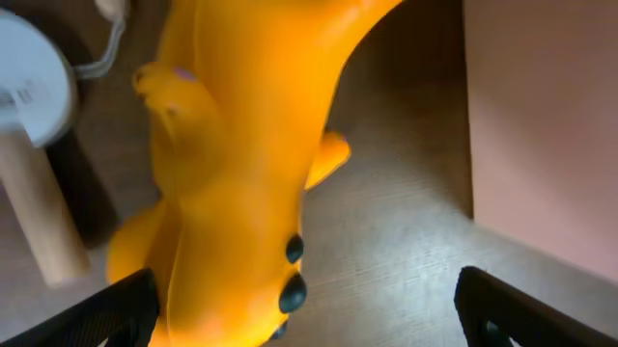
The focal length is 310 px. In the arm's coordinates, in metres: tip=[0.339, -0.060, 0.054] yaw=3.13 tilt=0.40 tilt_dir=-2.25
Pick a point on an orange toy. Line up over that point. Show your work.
Orange toy: pixel (237, 87)
Going straight down, the gripper lands at: (300, 274)
Gap right in the picture ≈ -0.019 m
Gap up in the picture ≈ 0.058 m
Picture right, in the arm's axes = (cos(yaw), sin(yaw)) = (cos(3.13), sin(3.13)) = (-1.000, 0.012)
Picture up, in the arm's axes = (-sin(yaw), cos(yaw)) = (-0.012, -1.000)
Move = gap right * picture right + gap up * picture up = -0.019 * (-1.000, 0.012) + 0.058 * (-0.012, -1.000) = (0.018, -0.058) m
Target = tip + move = (0.339, -0.060) + (0.018, -0.058) = (0.357, -0.118) m
Distance to move = sqrt(0.018^2 + (-0.058)^2) = 0.061 m
Lined up already (within 0.02 m)? 0.061 >= 0.02, so no
